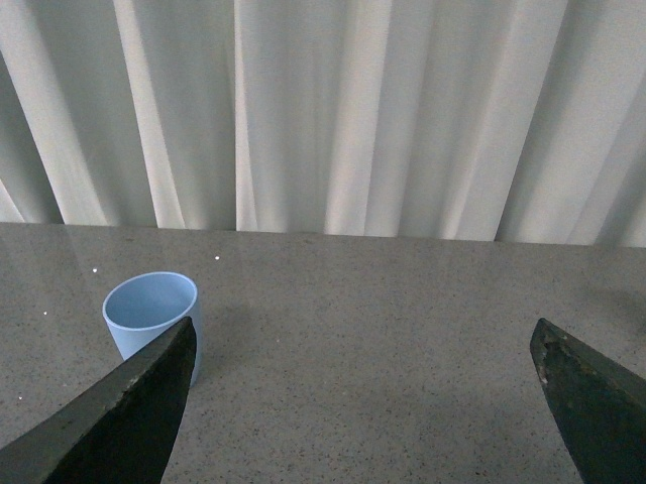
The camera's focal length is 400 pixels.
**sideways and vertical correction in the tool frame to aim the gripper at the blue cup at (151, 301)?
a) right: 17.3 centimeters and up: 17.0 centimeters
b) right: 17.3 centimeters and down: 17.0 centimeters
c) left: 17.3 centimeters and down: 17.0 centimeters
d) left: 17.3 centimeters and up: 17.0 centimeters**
c)

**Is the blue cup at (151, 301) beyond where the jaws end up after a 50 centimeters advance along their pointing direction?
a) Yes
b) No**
b)

